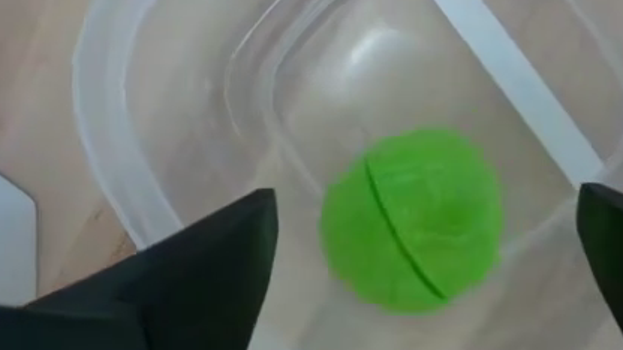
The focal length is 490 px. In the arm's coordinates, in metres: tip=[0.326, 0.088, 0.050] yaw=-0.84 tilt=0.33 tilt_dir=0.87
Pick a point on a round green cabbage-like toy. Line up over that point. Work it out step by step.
Round green cabbage-like toy: pixel (411, 223)
Spot straight below the gripper: (423, 195)
Error right in the picture ~ -0.003 m
Error up in the picture ~ -0.007 m
Picture right, in the arm's axes = (cos(yaw), sin(yaw)) = (cos(-0.84), sin(-0.84)) = (0.667, -0.745)
Picture up, in the arm's axes = (-sin(yaw), cos(yaw)) = (0.745, 0.667)
Move = error right * picture right + error up * picture up = -0.003 * (0.667, -0.745) + (-0.007) * (0.745, 0.667) = (-0.007, -0.002) m
Goal = tip + move = (0.326, 0.088) + (-0.007, -0.002) = (0.319, 0.086) m
Length of the move = sqrt((-0.007)**2 + (-0.002)**2) = 0.007 m
Already lined up (within 0.02 m)? 0.007 < 0.02, so yes
